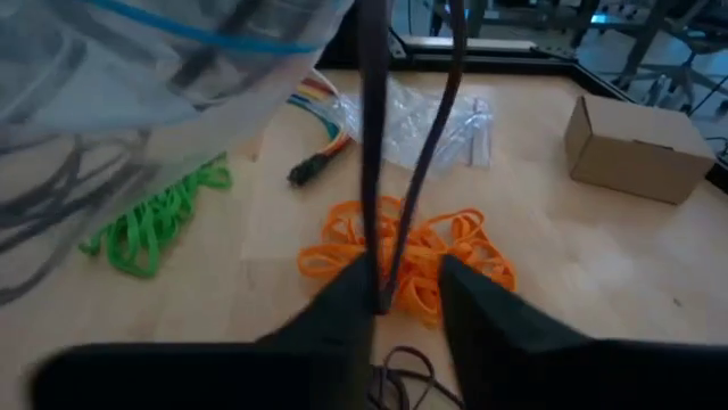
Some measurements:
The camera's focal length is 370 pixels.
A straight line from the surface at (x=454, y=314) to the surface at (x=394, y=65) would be 531 millimeters long.
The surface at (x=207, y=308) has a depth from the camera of 232 millimeters.
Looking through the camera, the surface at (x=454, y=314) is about 83 millimeters away.
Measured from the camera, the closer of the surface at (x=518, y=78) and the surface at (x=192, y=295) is the surface at (x=192, y=295).
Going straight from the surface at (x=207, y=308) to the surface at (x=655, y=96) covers 3388 millimeters.
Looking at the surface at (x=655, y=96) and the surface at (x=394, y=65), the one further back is the surface at (x=655, y=96).
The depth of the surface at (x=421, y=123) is 437 millimeters.
